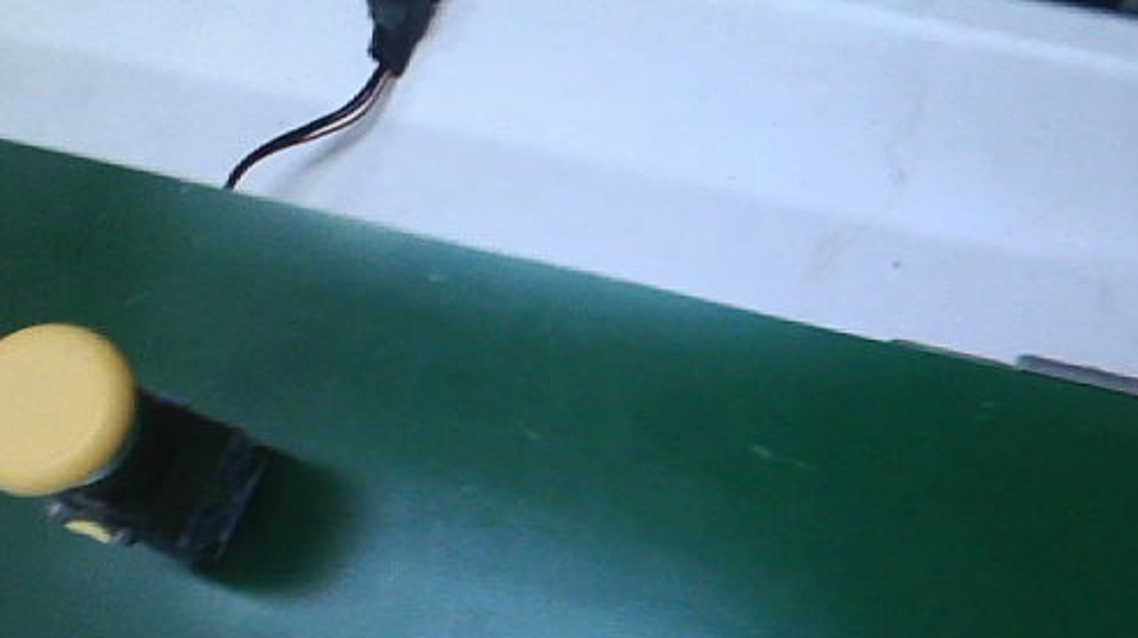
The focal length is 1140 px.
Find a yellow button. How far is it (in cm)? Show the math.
Location: (45, 405)
Edge pixels: (45, 324), (45, 493)
Size in pixels = 493 - 324 = 169 px
Actual size: about 3.7 cm
Depth = focal length * actual size / size in pixels = 1140 * 3.7 / 169 = 25.0 cm
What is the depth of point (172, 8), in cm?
44.8
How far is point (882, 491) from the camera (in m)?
0.297
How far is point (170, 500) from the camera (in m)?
0.280
